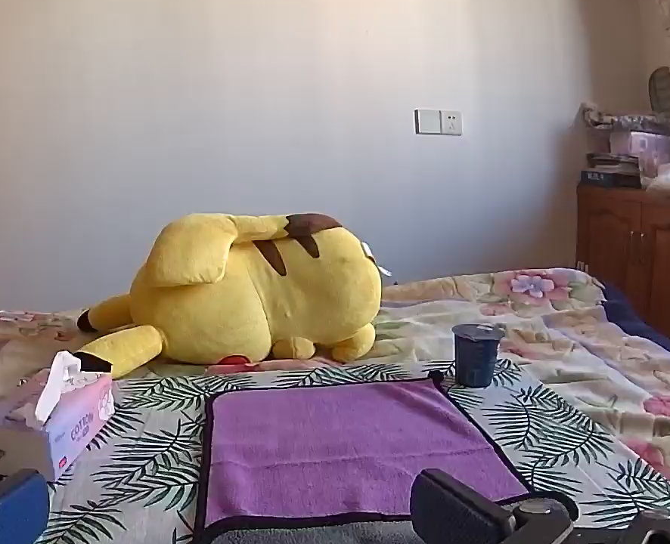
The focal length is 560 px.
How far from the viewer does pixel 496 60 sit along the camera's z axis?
1858 mm

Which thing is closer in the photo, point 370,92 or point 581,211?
point 370,92

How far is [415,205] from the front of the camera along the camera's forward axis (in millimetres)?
1897

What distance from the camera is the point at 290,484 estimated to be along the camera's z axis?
17.45 inches

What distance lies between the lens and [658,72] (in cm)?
187.3

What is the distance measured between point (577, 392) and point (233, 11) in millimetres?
1521

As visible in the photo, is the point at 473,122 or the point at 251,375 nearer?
the point at 251,375

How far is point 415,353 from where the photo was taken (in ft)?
2.765

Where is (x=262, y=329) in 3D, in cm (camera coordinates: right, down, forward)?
(-10.3, 8.2, 80.2)

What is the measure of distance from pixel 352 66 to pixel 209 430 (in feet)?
4.935

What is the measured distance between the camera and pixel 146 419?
561 millimetres

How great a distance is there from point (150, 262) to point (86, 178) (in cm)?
110.2

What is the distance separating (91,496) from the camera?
413 millimetres

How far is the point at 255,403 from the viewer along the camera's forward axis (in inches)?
23.80

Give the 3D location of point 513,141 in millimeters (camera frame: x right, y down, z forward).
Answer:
(648, -472, 1917)

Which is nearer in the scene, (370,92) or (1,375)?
(1,375)

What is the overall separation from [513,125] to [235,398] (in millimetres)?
1643
